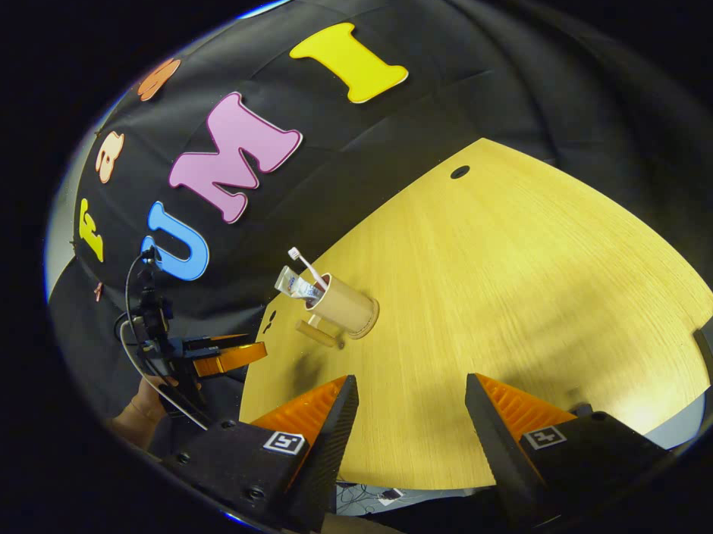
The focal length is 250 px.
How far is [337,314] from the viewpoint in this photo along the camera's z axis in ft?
1.28

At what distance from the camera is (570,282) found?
18.0 cm

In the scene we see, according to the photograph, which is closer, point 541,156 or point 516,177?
point 516,177

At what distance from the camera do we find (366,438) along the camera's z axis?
0.850 feet

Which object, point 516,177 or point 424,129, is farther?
point 424,129

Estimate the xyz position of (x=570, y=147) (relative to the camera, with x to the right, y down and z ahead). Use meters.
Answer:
(0.463, -0.326, 0.322)

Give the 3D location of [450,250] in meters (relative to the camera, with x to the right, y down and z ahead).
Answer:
(0.150, -0.031, 0.367)

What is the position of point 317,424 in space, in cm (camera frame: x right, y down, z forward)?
(-2.3, 8.3, 9.2)

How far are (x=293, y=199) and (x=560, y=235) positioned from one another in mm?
659

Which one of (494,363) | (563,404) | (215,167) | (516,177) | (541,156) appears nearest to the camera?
(563,404)

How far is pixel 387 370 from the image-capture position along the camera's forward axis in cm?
31.8

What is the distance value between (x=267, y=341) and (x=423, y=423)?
72.6cm

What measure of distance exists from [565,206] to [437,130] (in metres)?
0.45

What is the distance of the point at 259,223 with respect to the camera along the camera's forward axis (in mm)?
722

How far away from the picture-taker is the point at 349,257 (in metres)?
0.67

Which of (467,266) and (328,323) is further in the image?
(328,323)

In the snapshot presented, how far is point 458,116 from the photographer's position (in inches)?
19.37

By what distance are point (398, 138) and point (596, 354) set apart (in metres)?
0.66

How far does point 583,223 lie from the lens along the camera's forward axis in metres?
0.19

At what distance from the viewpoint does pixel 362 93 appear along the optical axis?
449 mm

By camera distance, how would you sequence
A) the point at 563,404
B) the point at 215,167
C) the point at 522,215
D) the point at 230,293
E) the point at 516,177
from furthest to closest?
1. the point at 230,293
2. the point at 215,167
3. the point at 516,177
4. the point at 522,215
5. the point at 563,404

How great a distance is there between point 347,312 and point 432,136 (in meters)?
0.55

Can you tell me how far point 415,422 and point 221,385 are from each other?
134.5 cm
